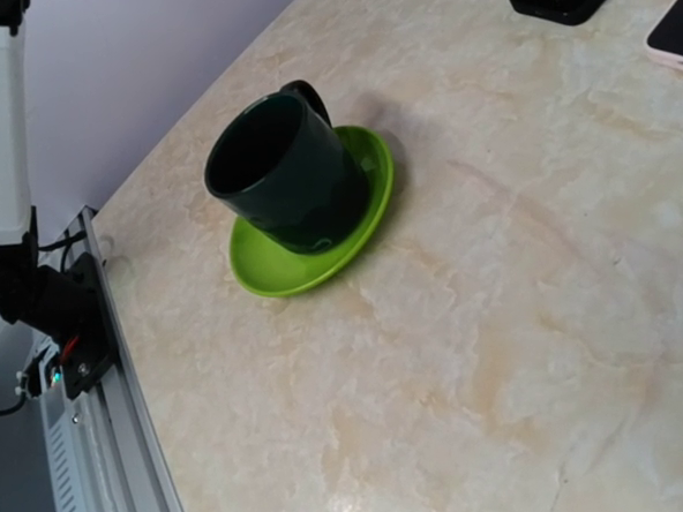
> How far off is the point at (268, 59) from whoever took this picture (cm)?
65.0 centimeters
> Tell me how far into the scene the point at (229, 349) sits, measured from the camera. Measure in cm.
43.0 centimeters
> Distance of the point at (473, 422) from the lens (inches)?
11.5 inches
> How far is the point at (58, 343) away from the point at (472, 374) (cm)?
44.5 centimeters
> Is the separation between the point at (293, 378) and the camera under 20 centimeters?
No
